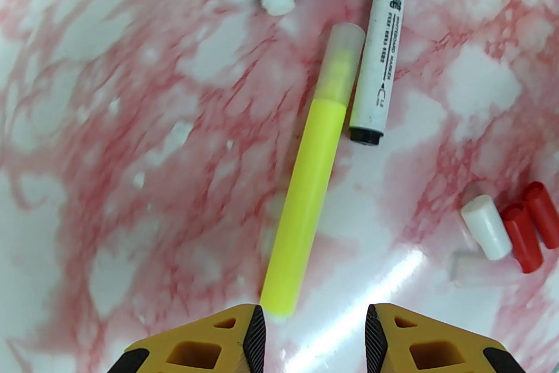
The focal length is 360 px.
Keeping the white cap at pixel (x=482, y=217) visible while masking the pale translucent cap at pixel (x=336, y=76), from which side of the image should a card slide in: left or right? -> left
Does dragging the white cap at pixel (x=482, y=217) leftward take it away from the middle of the image? -> no
Would moving the red cap at pixel (x=517, y=221) a bit to the right, as the camera sees it, bring it sideways closer to the pale translucent cap at pixel (x=336, y=76)? -> no
